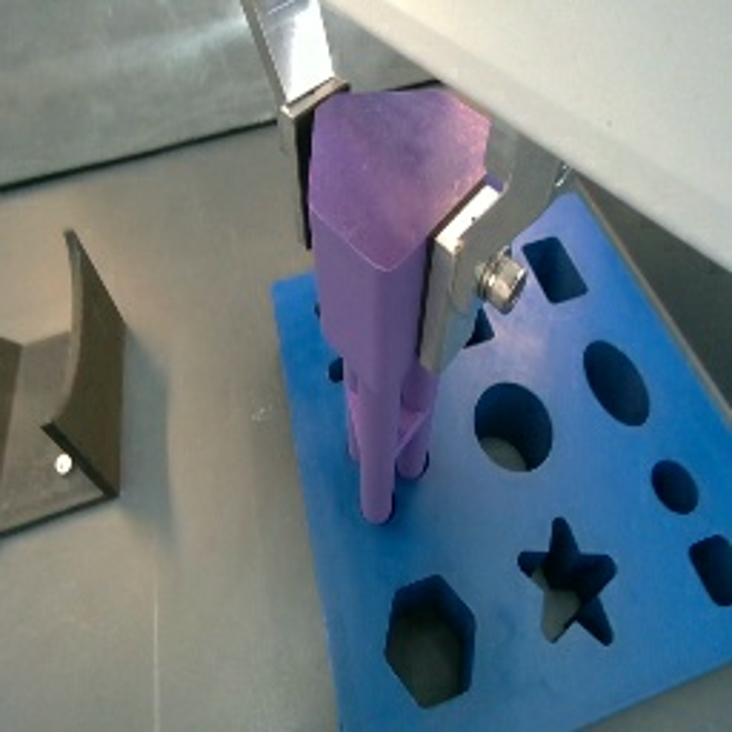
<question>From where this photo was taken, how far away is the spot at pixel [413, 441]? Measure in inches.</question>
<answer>About 8.5 in</answer>
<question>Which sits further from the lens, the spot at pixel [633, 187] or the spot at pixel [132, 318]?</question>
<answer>The spot at pixel [132, 318]</answer>
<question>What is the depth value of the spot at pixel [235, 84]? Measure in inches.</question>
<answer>About 18.1 in</answer>
